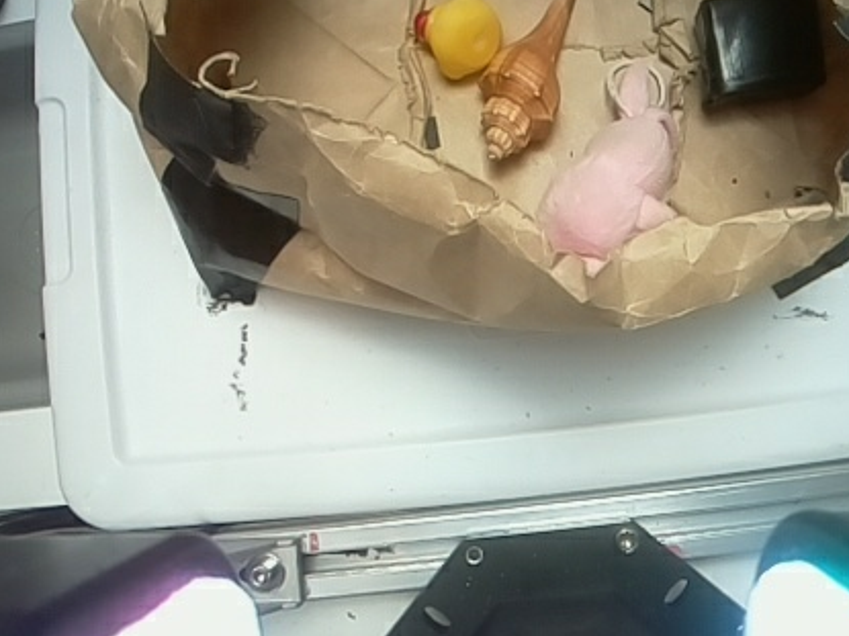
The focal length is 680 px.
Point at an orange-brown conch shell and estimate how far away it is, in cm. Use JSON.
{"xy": [528, 78], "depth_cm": 27.5}
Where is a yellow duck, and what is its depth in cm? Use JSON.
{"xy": [463, 33], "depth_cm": 27.7}
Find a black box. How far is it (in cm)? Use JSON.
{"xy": [764, 41], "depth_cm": 26.5}
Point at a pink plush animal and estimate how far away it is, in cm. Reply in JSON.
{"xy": [610, 185], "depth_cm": 25.5}
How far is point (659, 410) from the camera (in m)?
0.29
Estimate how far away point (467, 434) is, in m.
0.29
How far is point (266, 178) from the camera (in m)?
0.19
